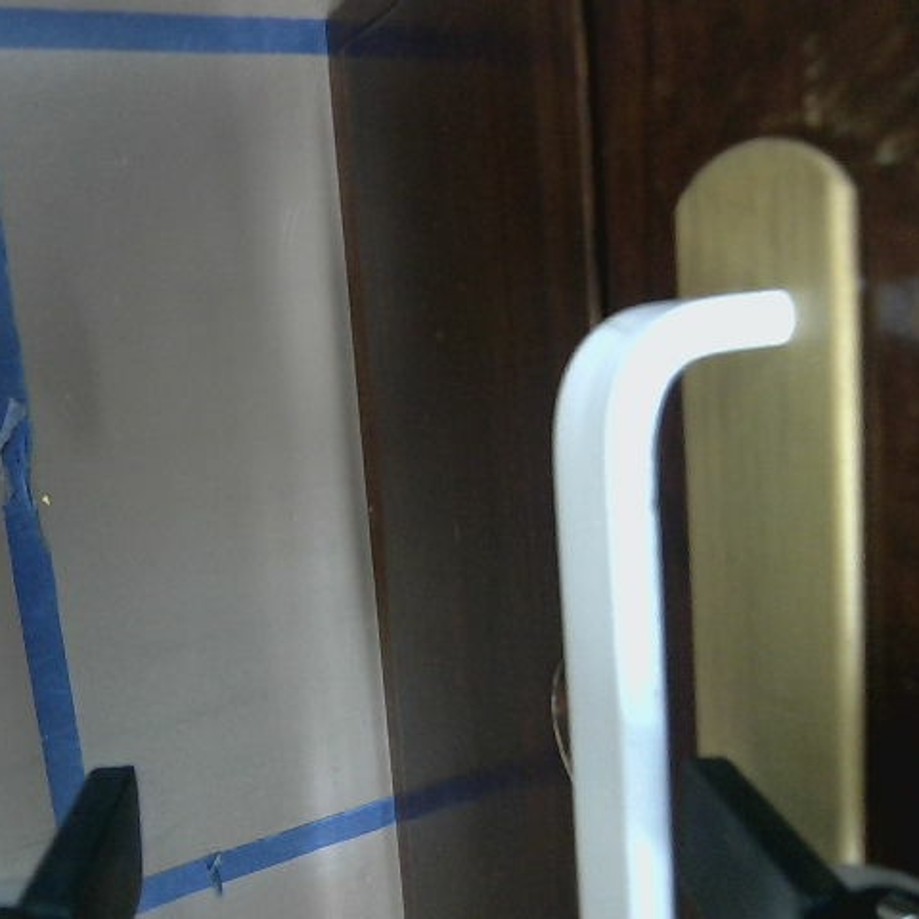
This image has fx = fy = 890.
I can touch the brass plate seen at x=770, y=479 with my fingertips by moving 5.2 centimetres to the right, 5.8 centimetres up and 2.5 centimetres back.
